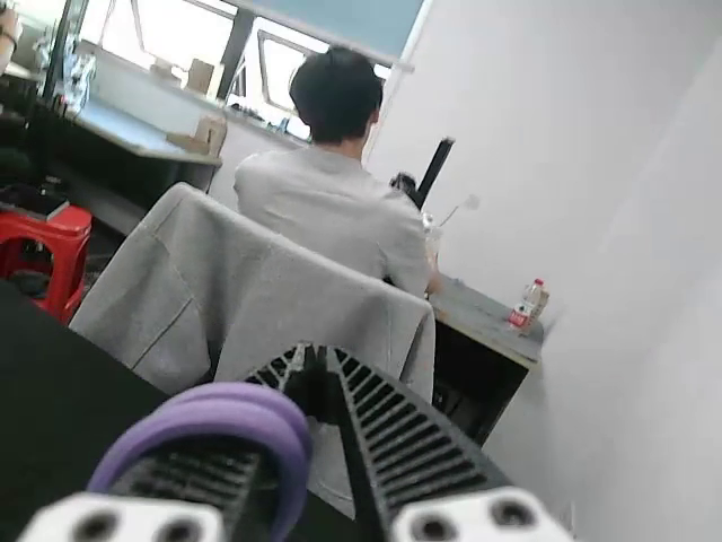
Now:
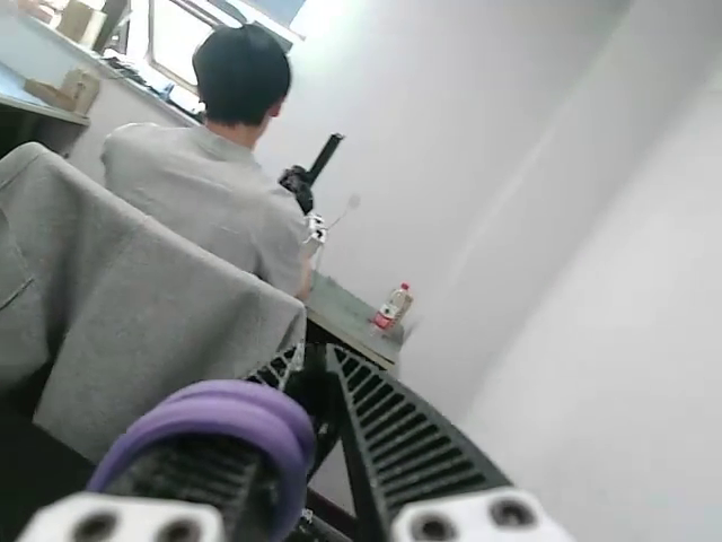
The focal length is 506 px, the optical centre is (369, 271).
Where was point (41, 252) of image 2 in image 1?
[196, 275]
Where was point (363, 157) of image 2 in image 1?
[472, 156]
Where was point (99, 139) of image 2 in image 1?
[231, 173]
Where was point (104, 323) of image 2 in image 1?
[252, 332]
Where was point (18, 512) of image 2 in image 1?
hidden
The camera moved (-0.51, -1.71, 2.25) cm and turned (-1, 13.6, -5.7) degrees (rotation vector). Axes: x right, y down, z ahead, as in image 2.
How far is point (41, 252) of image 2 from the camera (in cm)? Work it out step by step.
Same point in image 1: (196, 275)
Lens distortion: small
With the camera's turn undone = (196, 275) rotated by (1, -13.6, 5.7) degrees = (48, 240)
Shift in y = 240 - 252 = -12 px
Pixels from centre = 240 - 271 = -31 px
Depth = (focal length × move down - pixels from centre × move ahead) / shift = (506 × (-1.71) - (-31) × 2.25) / (-12) = (-865.26 - (-69.75)) / (-12) = -795.51 / (-12) = 66.3 cm
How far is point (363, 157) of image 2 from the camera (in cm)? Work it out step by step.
Same point in image 1: (472, 156)
Lens distortion: small
With the camera's turn undone = (472, 156) rotated by (1, -13.6, 5.7) degrees = (362, 154)
Shift in y = 154 - 157 = -3 px, too small to triangulate
Depth ≈ 218.1 cm
